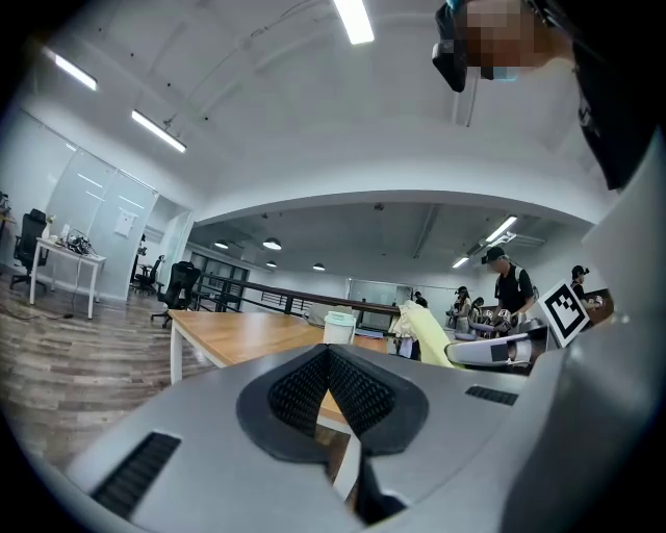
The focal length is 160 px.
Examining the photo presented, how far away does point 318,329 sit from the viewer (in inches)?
41.03

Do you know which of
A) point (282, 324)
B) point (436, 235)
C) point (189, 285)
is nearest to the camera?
point (282, 324)

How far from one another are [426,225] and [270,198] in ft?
11.784

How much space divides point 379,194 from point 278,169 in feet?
5.733

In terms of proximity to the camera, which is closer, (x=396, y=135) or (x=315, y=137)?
(x=396, y=135)

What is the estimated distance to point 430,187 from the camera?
52.08 inches

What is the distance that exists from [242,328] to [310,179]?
1909 millimetres

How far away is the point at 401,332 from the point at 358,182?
61.72 inches

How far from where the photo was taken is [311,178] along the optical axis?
74.97 inches

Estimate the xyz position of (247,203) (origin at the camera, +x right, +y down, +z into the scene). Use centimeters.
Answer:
(-138.3, -104.4, 230.0)

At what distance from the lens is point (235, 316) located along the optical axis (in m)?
0.887

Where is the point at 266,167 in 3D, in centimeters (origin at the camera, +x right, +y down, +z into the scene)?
(-113.9, -177.1, 239.2)

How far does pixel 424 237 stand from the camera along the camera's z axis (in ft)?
13.318

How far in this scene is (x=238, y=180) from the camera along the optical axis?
8.775 feet

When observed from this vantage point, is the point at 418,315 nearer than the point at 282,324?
Yes

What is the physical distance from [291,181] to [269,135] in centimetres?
131.6

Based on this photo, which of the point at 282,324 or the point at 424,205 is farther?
the point at 424,205

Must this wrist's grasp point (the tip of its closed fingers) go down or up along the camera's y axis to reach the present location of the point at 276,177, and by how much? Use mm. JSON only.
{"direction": "up", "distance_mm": 1467}

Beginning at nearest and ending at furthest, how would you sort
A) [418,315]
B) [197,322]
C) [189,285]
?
[418,315]
[197,322]
[189,285]

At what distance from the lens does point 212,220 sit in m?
2.796

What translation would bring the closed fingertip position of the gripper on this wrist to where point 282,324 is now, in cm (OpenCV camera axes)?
(-33.5, 33.2, 88.2)

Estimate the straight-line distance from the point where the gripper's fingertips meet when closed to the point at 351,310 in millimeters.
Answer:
1093

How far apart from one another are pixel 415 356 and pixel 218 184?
4.765 m

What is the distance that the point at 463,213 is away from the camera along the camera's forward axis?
2.820 meters

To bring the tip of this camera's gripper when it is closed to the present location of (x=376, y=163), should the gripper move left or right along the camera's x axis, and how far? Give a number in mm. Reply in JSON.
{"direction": "right", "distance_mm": 522}

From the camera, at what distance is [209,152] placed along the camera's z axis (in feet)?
8.025

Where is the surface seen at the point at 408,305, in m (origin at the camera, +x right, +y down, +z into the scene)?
(0.615, 0.309, 1.159)
